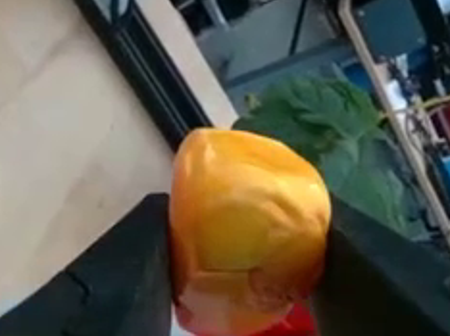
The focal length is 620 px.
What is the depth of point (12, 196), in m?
0.462
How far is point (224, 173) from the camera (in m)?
0.091
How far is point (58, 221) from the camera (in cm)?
49.5
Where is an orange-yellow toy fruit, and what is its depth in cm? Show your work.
Pixel: (250, 194)
Edges: (250, 133), (250, 335)
Size in pixels = 335 - 133 = 202 px
Real size ~ 3.1 cm
Depth = focal length * real size / size in pixels = 620 * 3.1 / 202 = 9.5 cm
